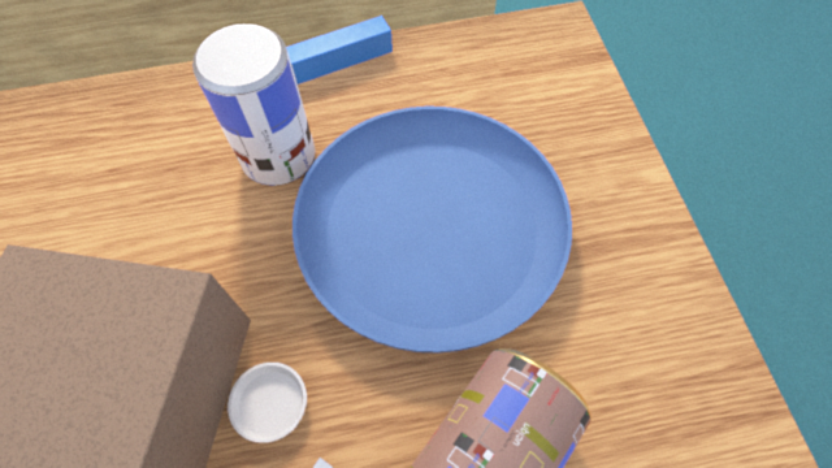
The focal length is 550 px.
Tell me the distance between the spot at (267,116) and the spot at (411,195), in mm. 135 mm.
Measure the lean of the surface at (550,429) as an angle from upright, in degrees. 63°.
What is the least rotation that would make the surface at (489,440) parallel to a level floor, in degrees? 13°.
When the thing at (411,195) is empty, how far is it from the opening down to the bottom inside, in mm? 23 mm.
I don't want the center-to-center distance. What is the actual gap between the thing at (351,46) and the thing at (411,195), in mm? 88 mm.
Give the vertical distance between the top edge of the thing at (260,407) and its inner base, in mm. 9 mm.
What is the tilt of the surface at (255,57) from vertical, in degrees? 90°.
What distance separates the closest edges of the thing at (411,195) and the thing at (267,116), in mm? 12 mm.
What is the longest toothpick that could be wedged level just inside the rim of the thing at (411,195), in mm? 212 mm.
